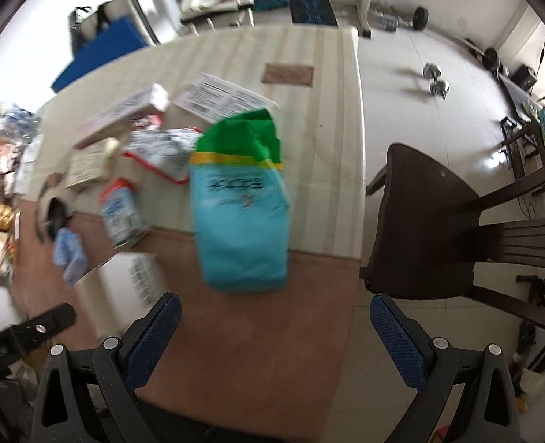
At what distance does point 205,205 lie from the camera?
21.8cm

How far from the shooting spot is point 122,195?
254 mm

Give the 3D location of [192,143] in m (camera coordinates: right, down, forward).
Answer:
(-0.101, -0.099, 0.263)

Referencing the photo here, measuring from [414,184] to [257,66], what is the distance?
51.1 cm

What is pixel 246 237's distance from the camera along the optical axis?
21.7cm

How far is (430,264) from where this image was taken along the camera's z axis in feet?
1.676

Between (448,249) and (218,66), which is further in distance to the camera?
(448,249)

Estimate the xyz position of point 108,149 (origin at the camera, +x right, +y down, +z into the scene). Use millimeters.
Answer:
(-273, -123, 290)

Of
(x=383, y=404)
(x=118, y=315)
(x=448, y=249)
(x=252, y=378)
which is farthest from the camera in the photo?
(x=383, y=404)

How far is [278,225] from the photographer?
22.3 centimetres

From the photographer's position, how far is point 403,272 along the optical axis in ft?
1.671

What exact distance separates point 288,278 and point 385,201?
42.6 cm

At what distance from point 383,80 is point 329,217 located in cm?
136.5

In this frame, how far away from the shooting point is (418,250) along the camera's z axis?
51.6 cm

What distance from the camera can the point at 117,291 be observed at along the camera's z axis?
0.181m

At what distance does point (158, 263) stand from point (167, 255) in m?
0.017

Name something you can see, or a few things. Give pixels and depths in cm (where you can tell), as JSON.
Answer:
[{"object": "dark wooden chair", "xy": [424, 222], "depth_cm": 52.7}, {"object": "blue wrapper", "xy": [69, 252]}, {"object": "red-edged wrapper", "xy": [160, 149], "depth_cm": 25.3}, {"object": "milk carton", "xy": [122, 211], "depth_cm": 24.6}]
